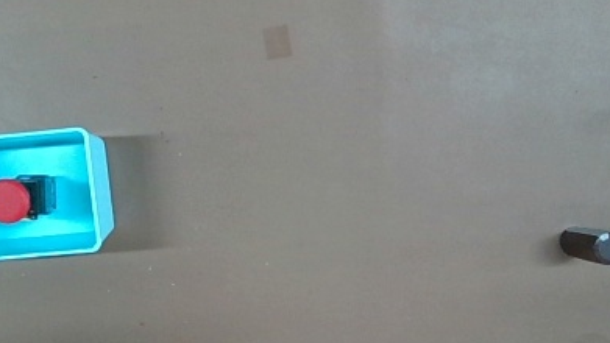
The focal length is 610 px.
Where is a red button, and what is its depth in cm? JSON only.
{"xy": [7, 198], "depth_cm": 51.0}
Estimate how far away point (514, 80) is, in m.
0.579
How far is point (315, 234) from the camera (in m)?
0.595
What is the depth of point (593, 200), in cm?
59.4
